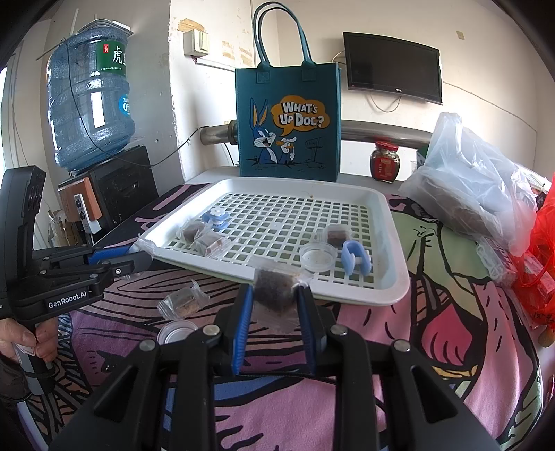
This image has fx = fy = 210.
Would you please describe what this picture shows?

The picture shows a table with a colourful patterned cloth, holding a tray of small items, with a cartoon tote bag, a large water bottle and plastic bags around it.

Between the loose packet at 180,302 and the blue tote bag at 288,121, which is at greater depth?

The blue tote bag.

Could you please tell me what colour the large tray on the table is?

The large tray is white.

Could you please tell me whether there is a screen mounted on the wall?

Yes, there is a dark screen mounted on the wall.

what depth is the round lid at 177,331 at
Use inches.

6.5 inches.

